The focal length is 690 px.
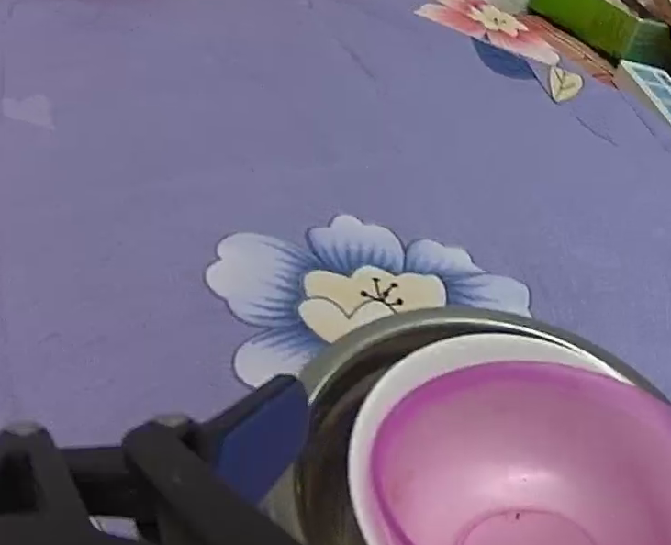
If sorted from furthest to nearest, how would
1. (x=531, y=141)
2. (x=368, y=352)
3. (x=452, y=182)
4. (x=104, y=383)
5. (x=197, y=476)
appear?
(x=531, y=141) → (x=452, y=182) → (x=104, y=383) → (x=368, y=352) → (x=197, y=476)

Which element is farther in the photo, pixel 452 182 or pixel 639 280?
pixel 452 182

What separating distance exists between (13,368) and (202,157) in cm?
16.1

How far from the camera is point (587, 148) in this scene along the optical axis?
44.3cm

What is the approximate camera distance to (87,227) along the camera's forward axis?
29.8 centimetres

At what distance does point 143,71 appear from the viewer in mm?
410

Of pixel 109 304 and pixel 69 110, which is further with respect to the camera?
pixel 69 110

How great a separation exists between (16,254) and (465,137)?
27.6 centimetres

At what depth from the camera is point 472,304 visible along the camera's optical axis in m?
0.307

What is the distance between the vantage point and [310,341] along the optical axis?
0.899ft

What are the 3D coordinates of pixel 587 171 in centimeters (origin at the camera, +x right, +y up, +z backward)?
(16.1, 6.6, -41.8)

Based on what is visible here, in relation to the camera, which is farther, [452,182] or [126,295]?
[452,182]

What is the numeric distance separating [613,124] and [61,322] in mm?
411

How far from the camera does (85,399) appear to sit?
9.17 inches

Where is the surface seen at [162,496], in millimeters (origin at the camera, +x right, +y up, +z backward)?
(-23, -28, -83)

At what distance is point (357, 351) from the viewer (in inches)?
8.29

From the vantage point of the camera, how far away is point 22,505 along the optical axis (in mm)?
89

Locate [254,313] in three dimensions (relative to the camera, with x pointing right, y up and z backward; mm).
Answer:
(-33, -17, -280)

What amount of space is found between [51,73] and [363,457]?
12.95 inches

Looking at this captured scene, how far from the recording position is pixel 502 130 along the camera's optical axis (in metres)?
0.435

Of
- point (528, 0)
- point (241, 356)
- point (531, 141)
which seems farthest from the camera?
point (528, 0)

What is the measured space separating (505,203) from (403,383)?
0.211m

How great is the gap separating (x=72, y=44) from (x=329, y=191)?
0.713ft
